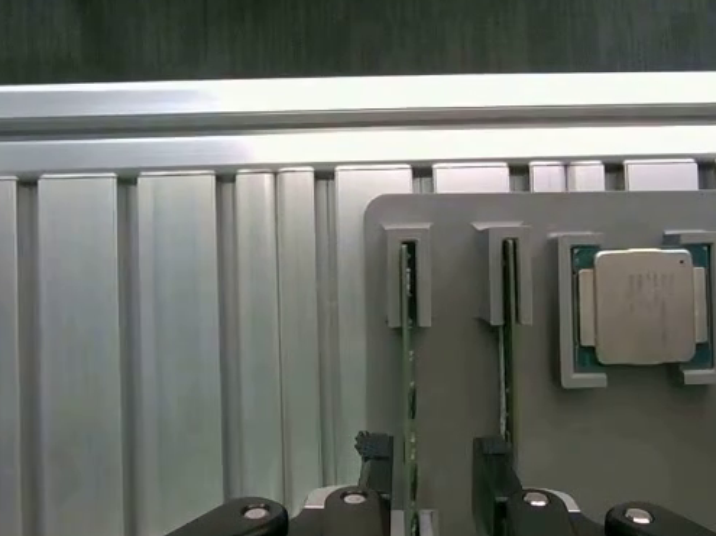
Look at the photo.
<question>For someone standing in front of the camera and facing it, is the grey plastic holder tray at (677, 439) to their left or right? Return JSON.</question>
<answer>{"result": "left"}</answer>
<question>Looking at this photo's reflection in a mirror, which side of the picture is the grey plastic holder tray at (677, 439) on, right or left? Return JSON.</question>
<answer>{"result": "left"}</answer>
